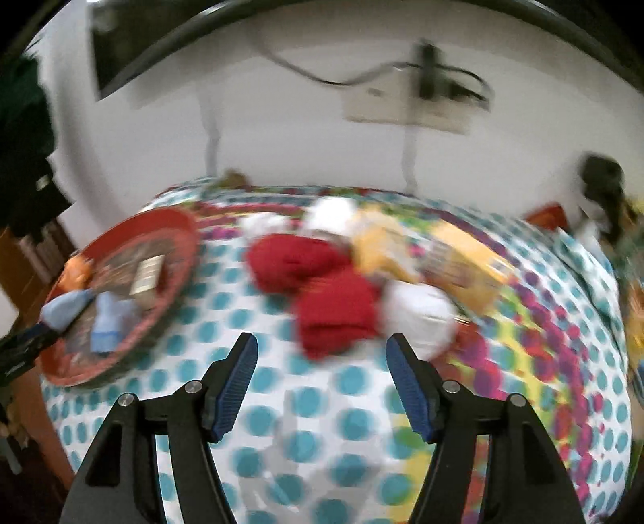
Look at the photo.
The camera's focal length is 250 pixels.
the spot at column 262, row 408 distance from lens: 14.7 centimeters.
measured depth of the spot at column 270, row 408: 14.6 centimeters.
the spot at column 347, row 408 depth from viewpoint: 14.5 centimeters.
spatial distance the spot at column 270, row 408 to the spot at column 489, row 364: 16.6 centimeters.
farther from lens, the spot at column 188, row 370 or the spot at column 239, row 264: The spot at column 239, row 264.
